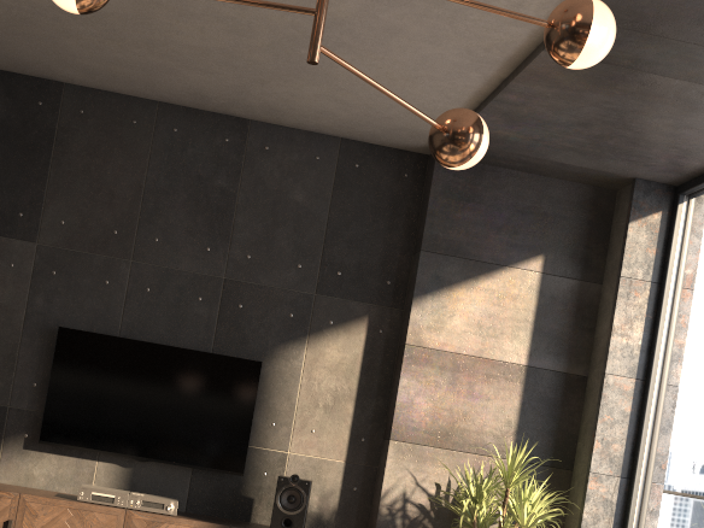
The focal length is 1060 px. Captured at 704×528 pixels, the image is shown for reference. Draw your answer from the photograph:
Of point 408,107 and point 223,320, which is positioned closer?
point 408,107

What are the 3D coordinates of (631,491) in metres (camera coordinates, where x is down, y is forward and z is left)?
(1.36, 6.38, -1.67)

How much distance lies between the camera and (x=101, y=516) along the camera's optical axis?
5.84 meters

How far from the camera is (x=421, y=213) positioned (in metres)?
6.94

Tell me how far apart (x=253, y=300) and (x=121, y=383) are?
3.22 ft

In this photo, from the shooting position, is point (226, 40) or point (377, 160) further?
point (377, 160)

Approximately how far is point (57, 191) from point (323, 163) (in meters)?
1.68

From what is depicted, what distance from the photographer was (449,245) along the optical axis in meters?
6.78

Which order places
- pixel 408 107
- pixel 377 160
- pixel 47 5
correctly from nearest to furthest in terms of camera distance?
pixel 408 107, pixel 47 5, pixel 377 160

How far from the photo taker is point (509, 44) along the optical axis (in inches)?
203

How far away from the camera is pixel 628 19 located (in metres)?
4.61

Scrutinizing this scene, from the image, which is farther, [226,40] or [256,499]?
[256,499]

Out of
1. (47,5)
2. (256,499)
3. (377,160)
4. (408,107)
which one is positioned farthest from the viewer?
(377,160)

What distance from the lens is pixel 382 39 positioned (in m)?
5.32

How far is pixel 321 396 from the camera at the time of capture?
670 cm

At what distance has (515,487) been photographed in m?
6.01

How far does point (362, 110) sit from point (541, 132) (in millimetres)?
1034

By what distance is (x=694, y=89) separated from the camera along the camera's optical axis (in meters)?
5.23

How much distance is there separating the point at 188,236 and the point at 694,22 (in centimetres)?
331

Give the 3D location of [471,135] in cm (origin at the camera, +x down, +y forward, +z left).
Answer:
(-39, 341, -37)

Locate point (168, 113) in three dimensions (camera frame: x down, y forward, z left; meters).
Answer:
(-0.93, 6.79, 1.15)

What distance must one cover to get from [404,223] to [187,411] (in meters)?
1.84

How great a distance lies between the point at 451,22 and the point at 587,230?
2.38 m
